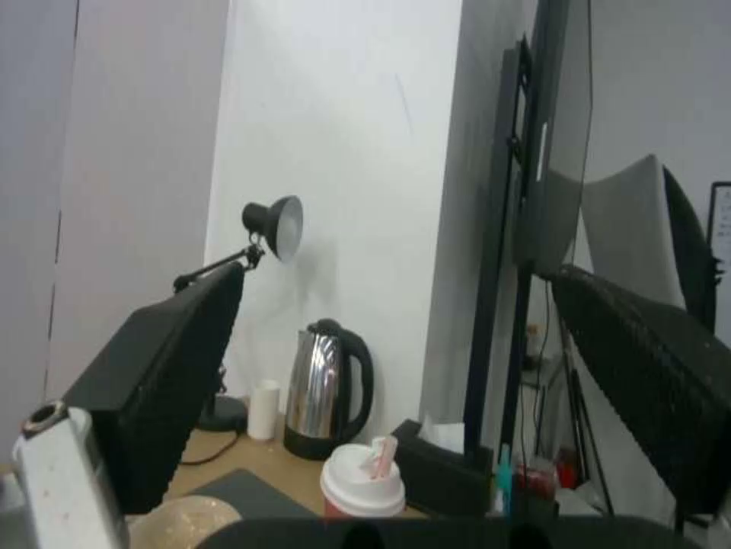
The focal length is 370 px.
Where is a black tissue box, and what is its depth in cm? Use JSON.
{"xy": [448, 483], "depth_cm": 70.5}
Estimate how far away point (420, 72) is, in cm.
88.7
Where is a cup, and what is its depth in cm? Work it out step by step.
Location: (354, 494)
Edge pixels: (320, 480), (401, 480)
Span in pixels = 401 - 320 = 81 px
Real span ≈ 8.5 cm
Depth = focal length · real span / span in pixels = 370 · 8.5 / 81 = 38.8 cm
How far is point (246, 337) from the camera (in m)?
1.189
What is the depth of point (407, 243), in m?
0.889
